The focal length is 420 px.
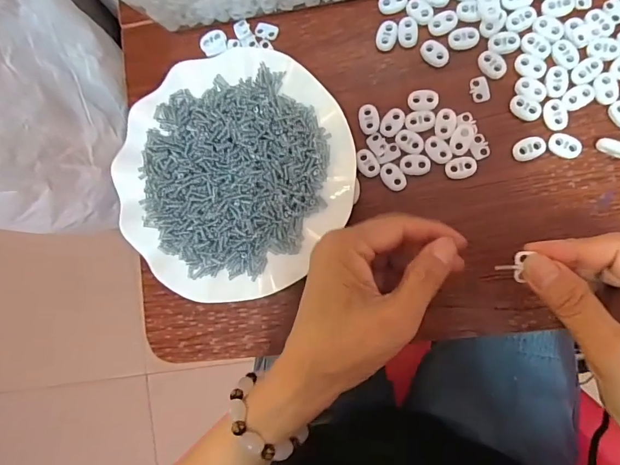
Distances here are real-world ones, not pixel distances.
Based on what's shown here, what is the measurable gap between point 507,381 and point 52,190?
60.5cm

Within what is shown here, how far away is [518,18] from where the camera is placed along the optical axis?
29.5 centimetres

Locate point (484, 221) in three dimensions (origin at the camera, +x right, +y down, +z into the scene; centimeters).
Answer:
(12.9, -0.8, 29.6)

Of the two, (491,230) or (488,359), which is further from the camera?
(488,359)

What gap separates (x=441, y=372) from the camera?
45.3 centimetres

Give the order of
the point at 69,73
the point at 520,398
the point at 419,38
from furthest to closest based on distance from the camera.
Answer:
the point at 69,73 > the point at 520,398 > the point at 419,38

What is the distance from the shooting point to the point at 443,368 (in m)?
0.453

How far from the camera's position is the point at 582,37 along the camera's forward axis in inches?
11.09

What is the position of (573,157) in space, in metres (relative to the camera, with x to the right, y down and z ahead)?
(0.188, -0.054, 0.282)

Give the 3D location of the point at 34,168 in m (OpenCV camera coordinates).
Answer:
(-0.346, -0.081, 0.565)

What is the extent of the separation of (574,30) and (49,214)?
657 mm

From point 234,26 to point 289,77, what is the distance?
0.076 meters

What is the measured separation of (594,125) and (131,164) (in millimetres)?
348

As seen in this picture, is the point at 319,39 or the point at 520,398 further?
the point at 520,398

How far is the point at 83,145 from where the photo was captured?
0.641 metres

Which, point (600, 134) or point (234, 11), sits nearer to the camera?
point (600, 134)

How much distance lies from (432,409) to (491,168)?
28.4cm

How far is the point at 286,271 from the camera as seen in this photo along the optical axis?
12.34 inches

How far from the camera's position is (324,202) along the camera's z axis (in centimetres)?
31.3

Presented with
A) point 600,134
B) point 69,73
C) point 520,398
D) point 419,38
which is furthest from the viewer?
point 69,73

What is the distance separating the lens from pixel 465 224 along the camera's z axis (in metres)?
0.298

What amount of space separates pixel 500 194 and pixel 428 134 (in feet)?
0.227

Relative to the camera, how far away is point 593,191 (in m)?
0.282
